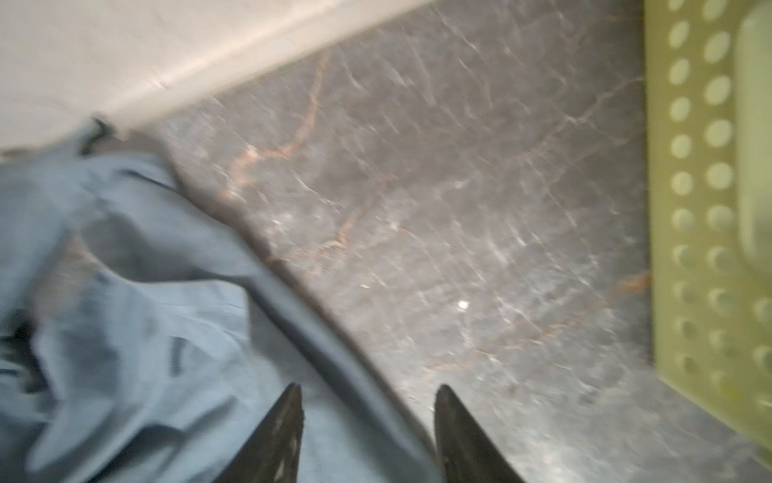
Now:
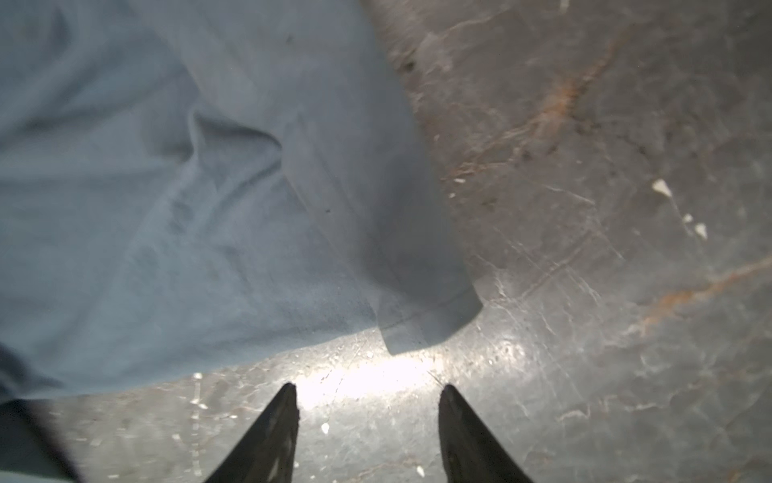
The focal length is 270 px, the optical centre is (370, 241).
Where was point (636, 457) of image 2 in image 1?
out of view
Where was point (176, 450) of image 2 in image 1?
out of view
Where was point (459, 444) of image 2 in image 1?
on the gripper
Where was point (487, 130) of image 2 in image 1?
out of view
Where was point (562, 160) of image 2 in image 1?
out of view
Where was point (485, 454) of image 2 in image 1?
on the gripper
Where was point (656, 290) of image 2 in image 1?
out of view
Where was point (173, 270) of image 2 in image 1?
out of view
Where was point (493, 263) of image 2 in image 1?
out of view
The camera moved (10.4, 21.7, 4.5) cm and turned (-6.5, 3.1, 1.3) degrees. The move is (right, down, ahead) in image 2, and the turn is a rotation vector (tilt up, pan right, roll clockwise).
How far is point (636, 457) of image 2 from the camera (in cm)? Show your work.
Match in image 1: out of view, so can't triangulate
Depth: about 13.6 cm
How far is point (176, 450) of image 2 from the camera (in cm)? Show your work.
Match in image 1: out of view, so can't triangulate
Depth: about 17.8 cm
